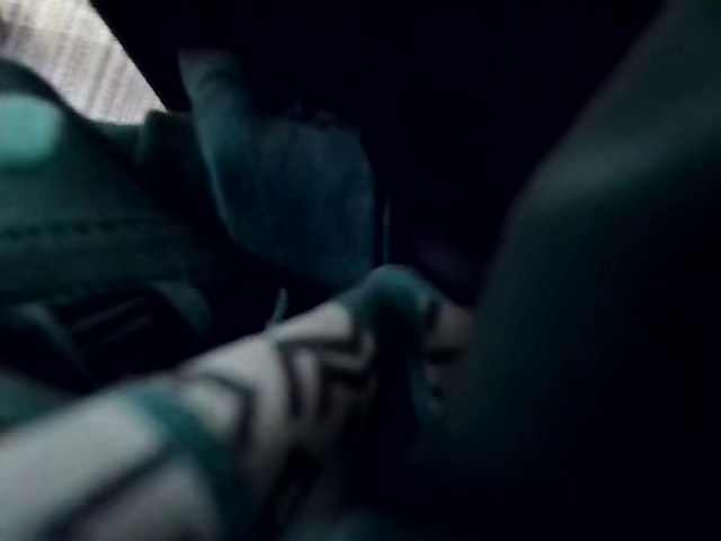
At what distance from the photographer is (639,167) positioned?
1.73 inches

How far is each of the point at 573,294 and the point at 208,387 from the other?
0.192ft

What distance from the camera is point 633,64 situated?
4.9 centimetres

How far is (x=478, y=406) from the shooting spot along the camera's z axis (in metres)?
0.061

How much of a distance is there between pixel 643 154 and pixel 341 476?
2.88 inches

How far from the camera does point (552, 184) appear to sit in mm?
52

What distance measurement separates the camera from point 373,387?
0.077 metres

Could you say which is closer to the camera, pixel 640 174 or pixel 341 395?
pixel 640 174

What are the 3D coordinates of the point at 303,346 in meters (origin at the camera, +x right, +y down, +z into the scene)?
(-0.013, 0.013, 0.069)

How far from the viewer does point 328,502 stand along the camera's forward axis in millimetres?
67

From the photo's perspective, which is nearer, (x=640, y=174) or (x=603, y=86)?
(x=640, y=174)

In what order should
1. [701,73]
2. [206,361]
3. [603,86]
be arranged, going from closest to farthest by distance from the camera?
[701,73] < [206,361] < [603,86]

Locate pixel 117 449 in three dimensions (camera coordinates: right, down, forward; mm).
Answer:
(-31, 21, 42)

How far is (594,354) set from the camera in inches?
1.92

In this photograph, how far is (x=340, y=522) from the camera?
0.217ft

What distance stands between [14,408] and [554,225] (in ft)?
0.355

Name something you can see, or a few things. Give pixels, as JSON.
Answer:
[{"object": "cloth", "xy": [283, 192]}]
